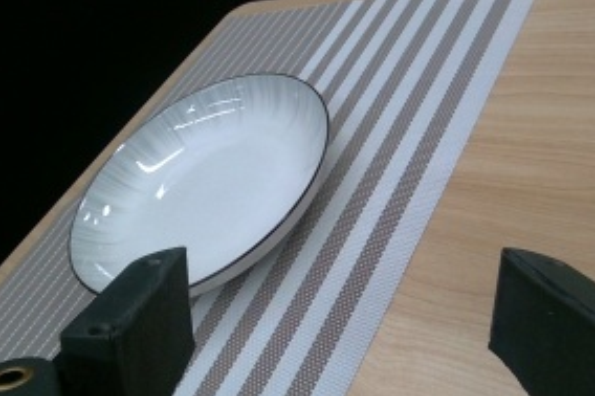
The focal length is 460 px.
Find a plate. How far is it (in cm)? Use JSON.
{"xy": [206, 187], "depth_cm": 31.3}
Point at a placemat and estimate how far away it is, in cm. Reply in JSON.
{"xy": [399, 57], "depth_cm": 31.2}
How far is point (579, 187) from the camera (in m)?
0.20
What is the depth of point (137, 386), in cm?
7.1
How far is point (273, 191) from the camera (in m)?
0.28
